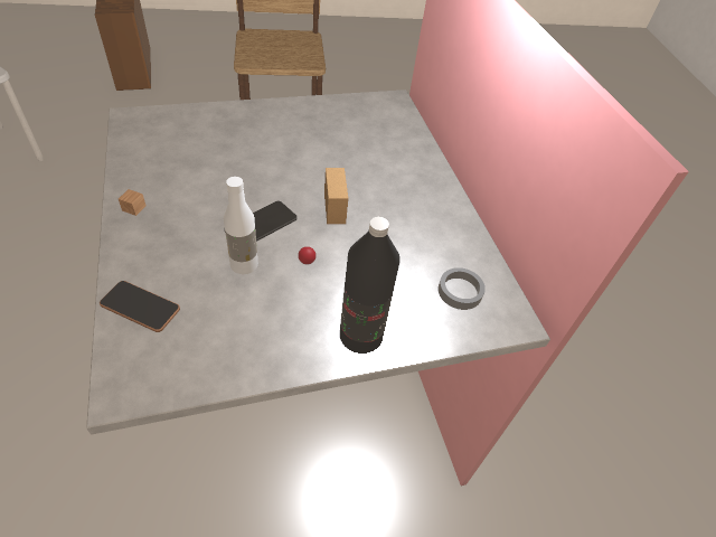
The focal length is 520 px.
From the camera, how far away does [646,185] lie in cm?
80.7

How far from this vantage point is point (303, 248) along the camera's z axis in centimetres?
113.6

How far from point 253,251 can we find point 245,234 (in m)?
0.061

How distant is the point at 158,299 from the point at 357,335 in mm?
412

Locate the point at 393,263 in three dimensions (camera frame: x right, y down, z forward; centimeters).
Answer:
(5.7, -0.8, 85.2)

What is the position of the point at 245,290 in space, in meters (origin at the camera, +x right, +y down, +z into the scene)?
(-0.235, 0.046, 1.097)

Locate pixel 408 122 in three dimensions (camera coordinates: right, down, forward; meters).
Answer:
(0.151, -0.433, 1.555)

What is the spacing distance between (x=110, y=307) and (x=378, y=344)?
53.2 cm

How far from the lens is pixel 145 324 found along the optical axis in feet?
3.317

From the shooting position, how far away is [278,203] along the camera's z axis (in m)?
1.267

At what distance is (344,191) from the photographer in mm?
1201

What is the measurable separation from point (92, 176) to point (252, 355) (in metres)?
2.022

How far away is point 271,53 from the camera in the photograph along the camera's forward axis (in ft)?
8.511

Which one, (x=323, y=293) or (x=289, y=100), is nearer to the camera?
(x=323, y=293)

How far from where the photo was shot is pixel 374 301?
0.895 m

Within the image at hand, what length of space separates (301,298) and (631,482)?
1.441 m

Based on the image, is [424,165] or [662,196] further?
[424,165]

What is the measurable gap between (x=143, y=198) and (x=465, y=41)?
864mm

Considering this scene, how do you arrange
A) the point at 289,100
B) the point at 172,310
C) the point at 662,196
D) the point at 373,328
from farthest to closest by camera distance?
1. the point at 289,100
2. the point at 172,310
3. the point at 373,328
4. the point at 662,196

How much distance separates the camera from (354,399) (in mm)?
1915

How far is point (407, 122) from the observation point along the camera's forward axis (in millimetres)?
1555

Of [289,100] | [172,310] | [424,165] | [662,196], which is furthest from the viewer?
[289,100]

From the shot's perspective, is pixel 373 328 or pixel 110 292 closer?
pixel 373 328
